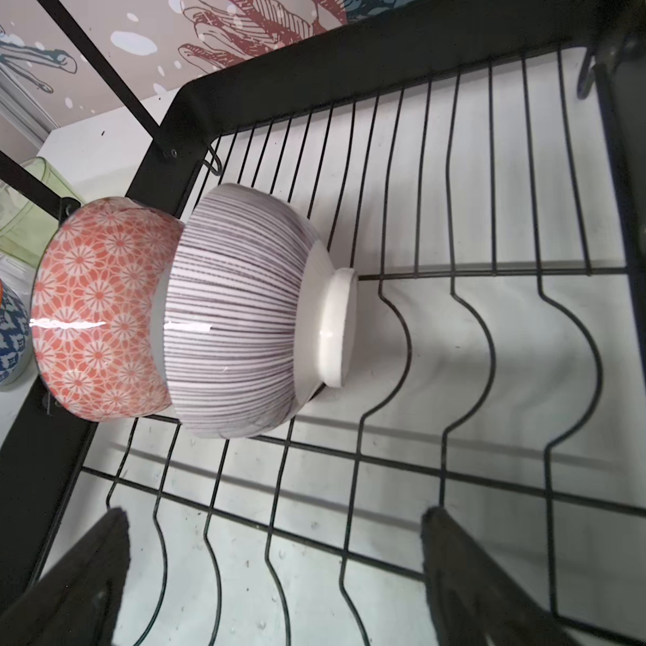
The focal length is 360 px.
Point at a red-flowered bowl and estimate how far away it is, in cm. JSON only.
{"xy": [106, 261], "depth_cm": 15.8}
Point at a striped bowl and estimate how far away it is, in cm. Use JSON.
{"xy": [261, 303], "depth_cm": 12.7}
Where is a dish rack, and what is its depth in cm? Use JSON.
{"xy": [522, 207], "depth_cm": 19.1}
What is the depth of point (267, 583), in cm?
17.4
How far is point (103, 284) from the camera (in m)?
0.155
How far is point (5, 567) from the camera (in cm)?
19.6
